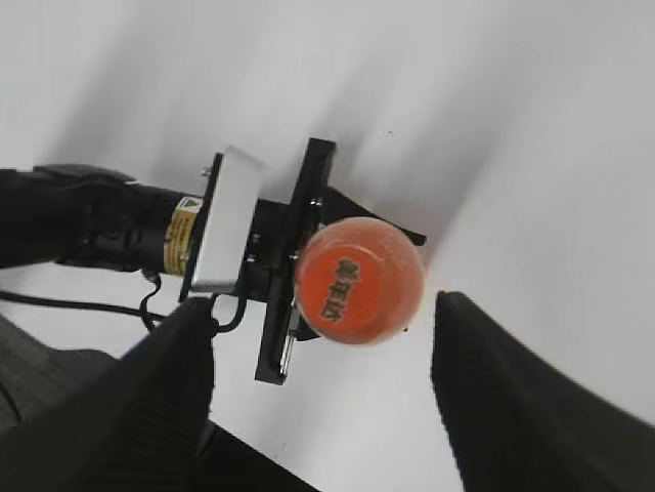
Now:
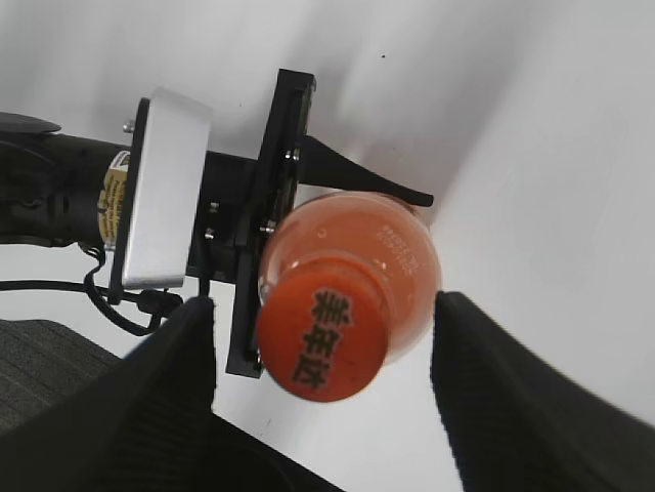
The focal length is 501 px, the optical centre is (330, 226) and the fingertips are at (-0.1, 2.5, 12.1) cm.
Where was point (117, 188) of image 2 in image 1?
[181, 223]
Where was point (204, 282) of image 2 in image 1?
[242, 301]
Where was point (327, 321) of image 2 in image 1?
[344, 277]
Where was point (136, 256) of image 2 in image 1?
[204, 264]
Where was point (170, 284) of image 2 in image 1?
[224, 287]
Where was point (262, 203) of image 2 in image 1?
[292, 238]
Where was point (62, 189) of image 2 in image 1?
[139, 223]
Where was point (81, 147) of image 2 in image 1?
[154, 193]
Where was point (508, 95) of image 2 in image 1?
[493, 161]
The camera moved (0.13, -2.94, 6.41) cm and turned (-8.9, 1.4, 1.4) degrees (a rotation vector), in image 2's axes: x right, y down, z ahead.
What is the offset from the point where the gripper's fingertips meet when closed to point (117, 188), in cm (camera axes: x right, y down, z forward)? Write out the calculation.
In image 1: (181, 223)
Lens distortion: small
Without the rotation = (181, 223) rotated by (8.9, -1.4, -1.4) degrees = (165, 148)
Disparity in x = 165 - 117 = 48 px
Pixels from centre = 165 - 330 = -165 px
Depth = (focal length · move right - pixels from centre · move ahead) / disparity = (501 · 0.13 - (-165) · 6.41) / 48 = (65.13 - (-1057.65)) / 48 = 1122.78 / 48 = 23.4 cm
Right of the camera = (x - centre x) · depth / focal length = (117 - 330) · 23.4 / 501 = -9.9 cm
Down from the camera = (y - centre y) · depth / focal length = (188 - 226) · 23.4 / 501 = -1.8 cm
Offset = (right, down, depth) - fingertips = (-9.9, -1.8, 23.4) - (-0.1, 2.5, 12.1) = (-9.8, -4.3, 11.3) cm
Between the fingers? no
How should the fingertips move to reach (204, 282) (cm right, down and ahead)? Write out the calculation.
In image 1: (242, 301)
Lens distortion: small
Without the rotation = (242, 301) rotated by (8.9, -1.4, -1.4) degrees = (231, 225)
Disparity in y = 225 - 282 = -57 px
Pixels from centre = 225 - 226 = -1 px
Depth = (focal length · move down - pixels from centre · move ahead) / disparity = (501 · (-2.94) - (-1) · 6.41) / (-57) = (-1472.94 - (-6.41)) / (-57) = -1466.53 / (-57) = 25.7 cm
Right of the camera = (x - centre x) · depth / focal length = (204 - 330) · 25.7 / 501 = -6.5 cm
Down from the camera = (y - centre y) · depth / focal length = (282 - 226) · 25.7 / 501 = 2.9 cm
Offset = (right, down, depth) - fingertips = (-6.5, 2.9, 25.7) - (-0.1, 2.5, 12.1) = (-6.4, 0.4, 13.6) cm
Between the fingers? no
